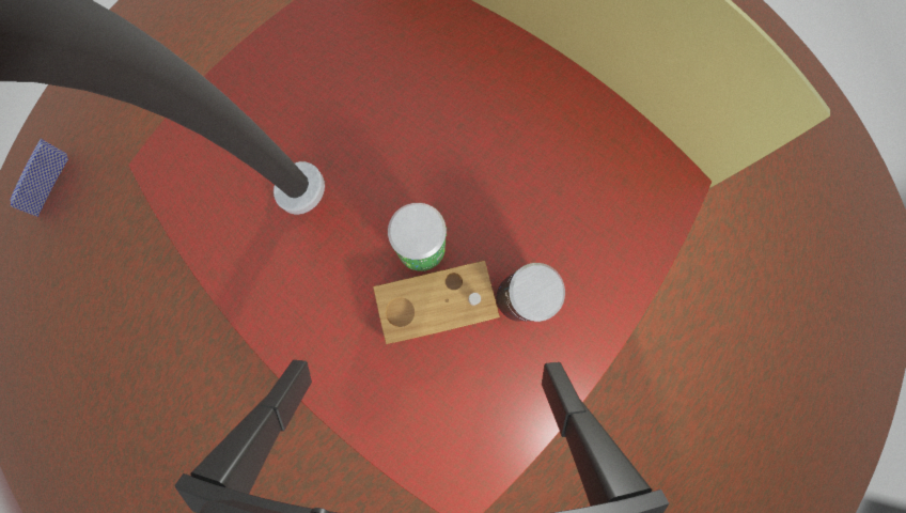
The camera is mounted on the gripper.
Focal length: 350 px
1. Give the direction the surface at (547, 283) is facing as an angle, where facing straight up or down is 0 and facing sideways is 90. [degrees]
0
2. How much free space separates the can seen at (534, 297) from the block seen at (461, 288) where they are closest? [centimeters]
0.7
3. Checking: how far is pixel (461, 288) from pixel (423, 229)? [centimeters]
11.0
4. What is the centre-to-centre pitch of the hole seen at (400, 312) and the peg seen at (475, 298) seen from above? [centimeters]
10.6
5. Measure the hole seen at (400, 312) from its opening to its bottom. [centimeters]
1.2
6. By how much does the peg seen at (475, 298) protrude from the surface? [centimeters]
2.2
